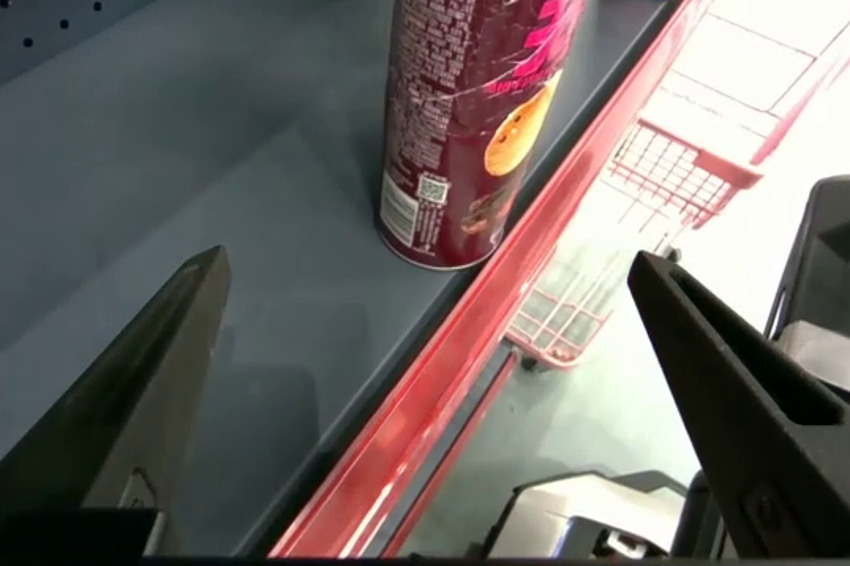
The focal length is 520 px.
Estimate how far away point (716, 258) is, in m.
1.410
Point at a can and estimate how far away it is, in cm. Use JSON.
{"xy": [481, 46], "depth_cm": 16.7}
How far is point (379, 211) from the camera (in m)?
0.256
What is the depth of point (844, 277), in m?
0.446
